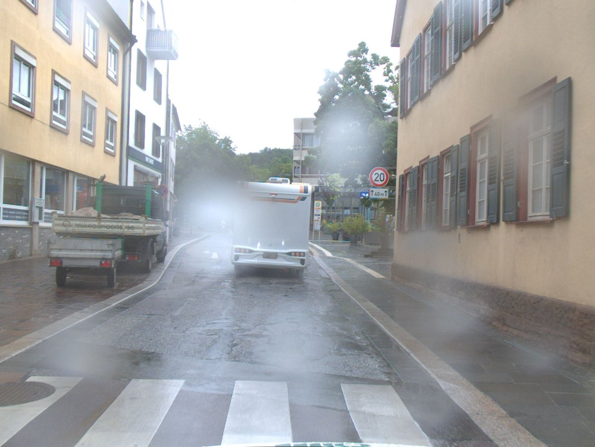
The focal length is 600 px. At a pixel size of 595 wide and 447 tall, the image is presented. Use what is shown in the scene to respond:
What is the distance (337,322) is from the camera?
9523 millimetres

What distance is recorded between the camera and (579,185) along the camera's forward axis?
22.3ft

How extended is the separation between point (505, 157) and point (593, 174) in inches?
102

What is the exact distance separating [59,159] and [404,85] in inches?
505

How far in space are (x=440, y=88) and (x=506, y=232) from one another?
5058 mm

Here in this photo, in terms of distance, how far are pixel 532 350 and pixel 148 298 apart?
738cm

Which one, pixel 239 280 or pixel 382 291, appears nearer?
pixel 382 291

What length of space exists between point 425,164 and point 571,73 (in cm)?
764

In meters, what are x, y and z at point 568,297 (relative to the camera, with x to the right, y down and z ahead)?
(3.13, 0.81, 6.99)

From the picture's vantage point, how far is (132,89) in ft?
101

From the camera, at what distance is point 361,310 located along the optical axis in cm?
1116

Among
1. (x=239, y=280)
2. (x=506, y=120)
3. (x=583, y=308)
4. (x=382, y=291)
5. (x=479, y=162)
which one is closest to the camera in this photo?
(x=583, y=308)

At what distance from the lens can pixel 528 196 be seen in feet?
27.3

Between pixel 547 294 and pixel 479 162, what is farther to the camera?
pixel 479 162

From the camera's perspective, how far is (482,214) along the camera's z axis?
10454 mm

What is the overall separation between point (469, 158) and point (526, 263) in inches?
118

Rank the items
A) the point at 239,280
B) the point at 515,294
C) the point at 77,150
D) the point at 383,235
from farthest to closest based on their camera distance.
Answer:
the point at 383,235, the point at 77,150, the point at 239,280, the point at 515,294

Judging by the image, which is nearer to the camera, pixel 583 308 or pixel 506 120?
pixel 583 308

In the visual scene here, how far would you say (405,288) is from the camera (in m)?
14.5

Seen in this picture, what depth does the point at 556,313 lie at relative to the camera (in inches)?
281

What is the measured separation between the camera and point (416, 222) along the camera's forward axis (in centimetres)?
1496

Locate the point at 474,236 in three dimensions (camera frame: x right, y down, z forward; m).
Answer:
(3.06, 0.21, 10.39)

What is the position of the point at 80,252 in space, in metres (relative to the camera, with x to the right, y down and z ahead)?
(-4.35, 0.55, 11.96)
